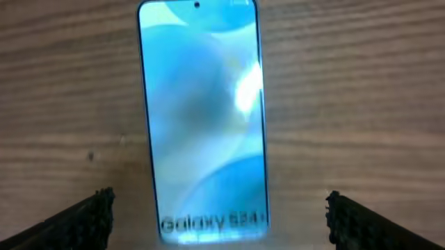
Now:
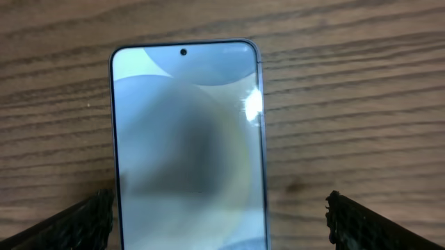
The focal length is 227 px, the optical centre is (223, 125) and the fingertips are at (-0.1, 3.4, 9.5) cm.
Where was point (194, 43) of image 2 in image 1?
out of view
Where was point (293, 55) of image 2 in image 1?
[287, 8]
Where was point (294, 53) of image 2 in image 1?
[287, 7]
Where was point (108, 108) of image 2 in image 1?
[136, 54]
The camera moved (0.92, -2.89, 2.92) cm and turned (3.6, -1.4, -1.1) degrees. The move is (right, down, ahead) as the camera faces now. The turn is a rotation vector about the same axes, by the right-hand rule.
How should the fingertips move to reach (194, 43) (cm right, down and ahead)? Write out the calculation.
Match in image 1: out of view, so can't triangulate
Depth by eye ≈ 12.1 cm
Right of the camera = (x − centre x) × depth ÷ focal length = (194 − 223) × 12.1 ÷ 227 = -1.5 cm
Down from the camera = (y − centre y) × depth ÷ focal length = (43 − 125) × 12.1 ÷ 227 = -4.4 cm
From the fingertips = (right, down, depth) − fingertips = (-1.5, -4.4, 12.1) − (-0.1, 3.4, 9.5) = (-1.4, -7.8, 2.6) cm
Between the fingers? no
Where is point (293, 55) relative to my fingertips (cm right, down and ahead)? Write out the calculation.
Match in image 1: (287, 8)
Lens distortion: small
With the camera's turn undone = (287, 8) rotated by (-3.6, 1.4, 1.1) degrees = (293, 26)
Parallax in y = 26 − 55 = -29 px
Pixels from centre = 26 − 125 = -99 px
Depth = (focal length × move down − pixels from centre × move ahead) ÷ parallax = (227 × (-2.89) − (-99) × 2.92) ÷ (-29) = (-656.03 − (-289.08)) ÷ (-29) = -366.95 ÷ (-29) = 12.7 cm
Right of the camera = (x − centre x) × depth ÷ focal length = (293 − 223) × 12.7 ÷ 227 = 3.9 cm
Down from the camera = (y − centre y) × depth ÷ focal length = (55 − 125) × 12.7 ÷ 227 = -3.9 cm
From the fingertips = (right, down, depth) − fingertips = (3.9, -3.9, 12.7) − (-0.1, 3.4, 9.5) = (4.0, -7.3, 3.2) cm
Between the fingers? no
